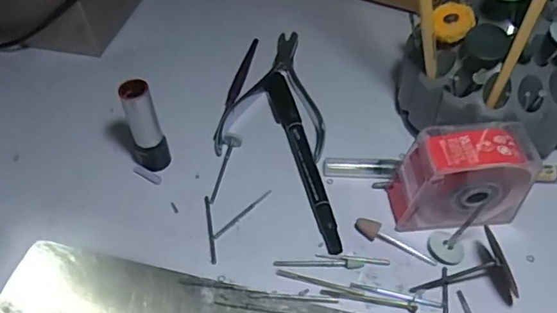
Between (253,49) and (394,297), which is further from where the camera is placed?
(253,49)

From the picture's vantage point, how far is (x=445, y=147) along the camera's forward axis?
0.826 feet

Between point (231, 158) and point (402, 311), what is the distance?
0.132 meters

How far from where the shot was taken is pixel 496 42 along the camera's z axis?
0.846 ft

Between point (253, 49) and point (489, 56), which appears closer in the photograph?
point (489, 56)

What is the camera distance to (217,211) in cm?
29.1

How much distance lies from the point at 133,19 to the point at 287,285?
0.261 meters

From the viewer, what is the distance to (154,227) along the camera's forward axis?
0.286 m

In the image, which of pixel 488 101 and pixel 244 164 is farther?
pixel 244 164

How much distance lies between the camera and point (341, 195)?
295 mm

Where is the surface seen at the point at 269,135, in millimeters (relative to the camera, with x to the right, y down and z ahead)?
(-5, -13, 327)

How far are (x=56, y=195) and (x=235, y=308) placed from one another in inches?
5.13

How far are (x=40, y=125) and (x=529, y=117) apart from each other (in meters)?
0.296

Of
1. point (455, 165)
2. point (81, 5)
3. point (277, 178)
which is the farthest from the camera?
point (81, 5)

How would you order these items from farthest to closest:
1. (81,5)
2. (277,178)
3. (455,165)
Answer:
1. (81,5)
2. (277,178)
3. (455,165)

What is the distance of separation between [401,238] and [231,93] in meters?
0.149

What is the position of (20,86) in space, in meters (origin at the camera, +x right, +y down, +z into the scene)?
(-0.182, -0.050, 0.365)

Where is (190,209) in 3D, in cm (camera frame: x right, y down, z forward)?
(-5.0, 3.0, 29.3)

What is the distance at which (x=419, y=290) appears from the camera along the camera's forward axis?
25.6 cm

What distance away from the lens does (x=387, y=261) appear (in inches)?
10.53

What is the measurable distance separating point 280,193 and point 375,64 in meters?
0.147

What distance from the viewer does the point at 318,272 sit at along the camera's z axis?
0.265 metres

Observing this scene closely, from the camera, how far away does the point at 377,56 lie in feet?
1.288
